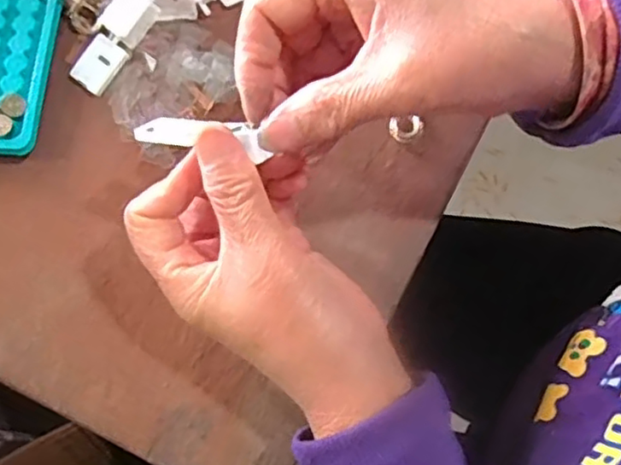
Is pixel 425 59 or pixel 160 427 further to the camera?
pixel 160 427

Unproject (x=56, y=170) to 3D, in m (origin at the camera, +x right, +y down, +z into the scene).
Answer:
(-0.126, -0.030, 0.323)

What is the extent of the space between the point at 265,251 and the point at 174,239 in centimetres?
4.4

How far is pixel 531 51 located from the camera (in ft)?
0.729

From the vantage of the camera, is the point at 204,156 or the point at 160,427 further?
the point at 160,427

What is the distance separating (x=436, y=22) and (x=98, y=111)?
18.7 centimetres

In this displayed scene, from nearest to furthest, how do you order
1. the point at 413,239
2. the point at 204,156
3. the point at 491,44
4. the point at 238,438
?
1. the point at 491,44
2. the point at 204,156
3. the point at 238,438
4. the point at 413,239

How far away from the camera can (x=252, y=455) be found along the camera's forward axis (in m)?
0.274

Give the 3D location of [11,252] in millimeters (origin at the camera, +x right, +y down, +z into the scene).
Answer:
(-143, 11, 307)

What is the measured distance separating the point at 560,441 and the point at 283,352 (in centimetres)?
14.8

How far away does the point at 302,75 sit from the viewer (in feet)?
0.900

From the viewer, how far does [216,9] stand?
35.7 cm

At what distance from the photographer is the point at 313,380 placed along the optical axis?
0.788ft

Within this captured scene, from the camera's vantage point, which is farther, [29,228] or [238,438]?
[29,228]

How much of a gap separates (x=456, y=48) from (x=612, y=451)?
173 millimetres

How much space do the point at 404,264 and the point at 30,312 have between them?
178 millimetres

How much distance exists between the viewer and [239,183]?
240 mm

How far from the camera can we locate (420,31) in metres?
0.223

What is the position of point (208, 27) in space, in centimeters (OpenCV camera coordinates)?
(-5.4, -10.6, 35.3)

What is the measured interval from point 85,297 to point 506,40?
0.212 meters

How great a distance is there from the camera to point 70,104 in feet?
1.107

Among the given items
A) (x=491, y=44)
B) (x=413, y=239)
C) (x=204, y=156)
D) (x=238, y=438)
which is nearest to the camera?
(x=491, y=44)

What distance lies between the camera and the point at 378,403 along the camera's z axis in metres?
0.244
